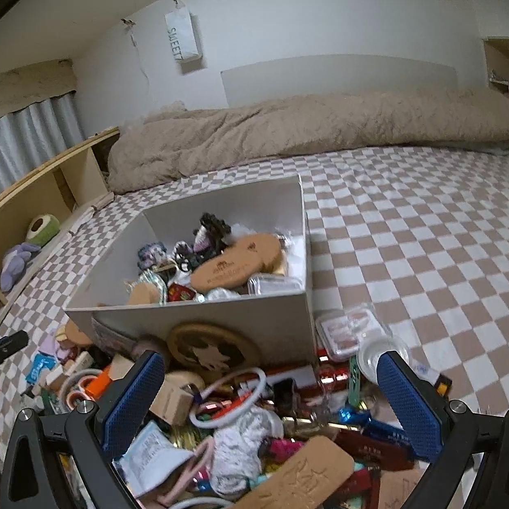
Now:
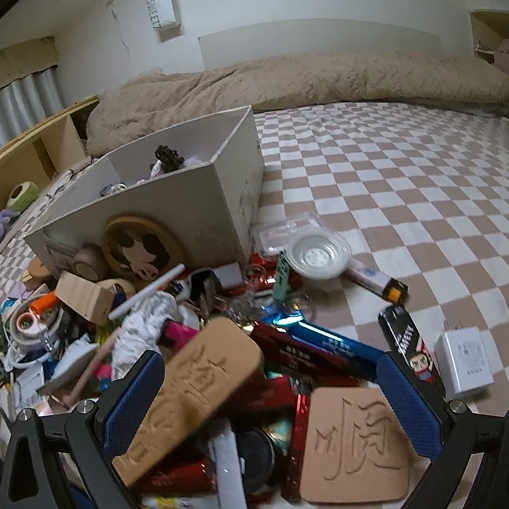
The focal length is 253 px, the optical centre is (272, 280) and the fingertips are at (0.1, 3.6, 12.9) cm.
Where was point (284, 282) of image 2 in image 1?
[357, 388]
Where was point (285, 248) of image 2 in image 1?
[355, 353]
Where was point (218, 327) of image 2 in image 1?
[318, 444]
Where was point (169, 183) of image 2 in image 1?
[253, 304]
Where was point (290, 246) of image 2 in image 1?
[361, 354]
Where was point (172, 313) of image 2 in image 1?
[265, 425]
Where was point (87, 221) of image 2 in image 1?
[150, 319]
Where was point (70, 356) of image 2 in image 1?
[159, 461]
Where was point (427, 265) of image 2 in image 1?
[467, 355]
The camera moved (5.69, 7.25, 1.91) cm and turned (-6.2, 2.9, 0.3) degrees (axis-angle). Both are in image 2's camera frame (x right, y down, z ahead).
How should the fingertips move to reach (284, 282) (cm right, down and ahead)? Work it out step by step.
Match in image 1: (357, 388)
Lens distortion: too large to triangulate
Estimated depth: about 19.6 cm
Right of the camera = (x - centre x) * depth / focal length = (284 - 272) * 19.6 / 253 = 0.9 cm
Down from the camera = (y - centre y) * depth / focal length = (282 - 280) * 19.6 / 253 = 0.2 cm
From the fingertips = (right, down, depth) - fingertips = (0.9, 0.2, 19.6) - (0.1, 3.6, 12.9) = (0.8, -3.4, 6.7) cm
Is that point where the fingertips would close? no
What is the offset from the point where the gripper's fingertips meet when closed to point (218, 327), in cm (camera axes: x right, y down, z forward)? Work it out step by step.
Match in image 1: (318, 444)
Lens distortion: too large to triangulate
Estimated depth: about 14.5 cm
Right of the camera = (x - centre x) * depth / focal length = (218 - 272) * 14.5 / 253 = -3.1 cm
Down from the camera = (y - centre y) * depth / focal length = (327 - 280) * 14.5 / 253 = 2.7 cm
From the fingertips = (right, down, depth) - fingertips = (-3.1, 2.7, 14.5) - (0.1, 3.6, 12.9) = (-3.2, -0.9, 1.6) cm
Is that point where the fingertips would close? no
